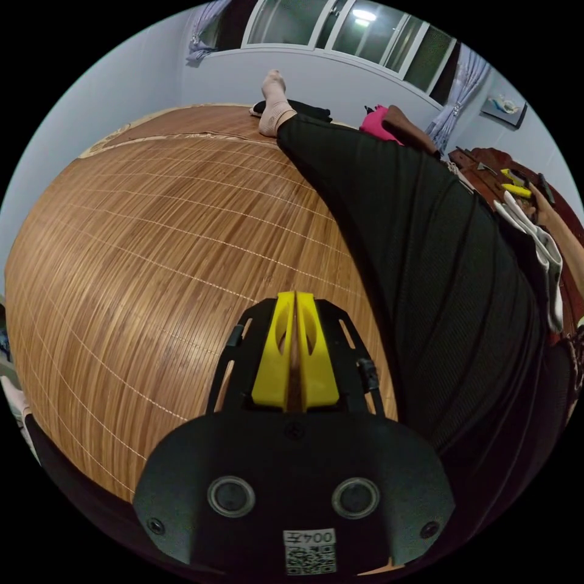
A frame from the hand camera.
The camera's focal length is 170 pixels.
distance to pixel (297, 203) minus distance to pixel (174, 297):
13.1 cm.
distant one of pixel (298, 204), pixel (188, 227):
Pixel (298, 204).
pixel (277, 257) range from camera:
26.5 cm.
farther from camera (pixel (165, 166) vs pixel (219, 313)):
Pixel (165, 166).
